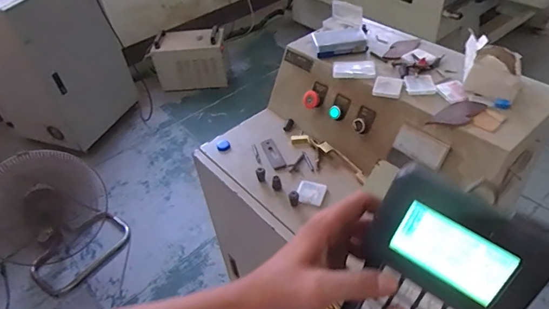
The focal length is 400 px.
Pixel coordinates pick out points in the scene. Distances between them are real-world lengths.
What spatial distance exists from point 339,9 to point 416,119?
427 millimetres

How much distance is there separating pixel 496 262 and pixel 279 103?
0.776m

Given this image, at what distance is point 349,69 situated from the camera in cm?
85.9

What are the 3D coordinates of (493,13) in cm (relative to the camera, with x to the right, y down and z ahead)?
(133.5, -86.1, 241.2)

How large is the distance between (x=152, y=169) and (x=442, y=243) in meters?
2.197

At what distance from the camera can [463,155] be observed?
0.689 m

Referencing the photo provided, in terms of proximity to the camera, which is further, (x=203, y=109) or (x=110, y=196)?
(x=203, y=109)

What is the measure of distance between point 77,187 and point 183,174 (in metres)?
0.646

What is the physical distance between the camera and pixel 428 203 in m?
0.267

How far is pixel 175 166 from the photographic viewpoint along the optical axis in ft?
7.782

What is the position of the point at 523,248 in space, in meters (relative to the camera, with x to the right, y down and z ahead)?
(0.154, 0.058, 0.245)

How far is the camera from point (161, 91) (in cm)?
282.1

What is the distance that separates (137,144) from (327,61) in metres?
1.850

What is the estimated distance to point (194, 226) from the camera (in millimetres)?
1959

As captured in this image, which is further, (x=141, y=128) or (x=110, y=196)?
(x=141, y=128)

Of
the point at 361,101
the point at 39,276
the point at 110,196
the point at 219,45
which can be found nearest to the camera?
the point at 361,101

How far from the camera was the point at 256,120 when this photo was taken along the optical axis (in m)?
1.012

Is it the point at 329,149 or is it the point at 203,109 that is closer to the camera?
the point at 329,149

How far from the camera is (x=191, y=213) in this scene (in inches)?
77.74

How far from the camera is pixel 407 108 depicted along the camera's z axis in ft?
2.497

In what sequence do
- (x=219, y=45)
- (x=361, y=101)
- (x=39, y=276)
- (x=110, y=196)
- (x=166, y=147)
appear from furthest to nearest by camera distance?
(x=219, y=45), (x=166, y=147), (x=110, y=196), (x=39, y=276), (x=361, y=101)

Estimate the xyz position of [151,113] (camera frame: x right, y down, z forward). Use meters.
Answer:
(-0.843, -0.282, 2.701)

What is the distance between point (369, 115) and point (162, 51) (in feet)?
7.409
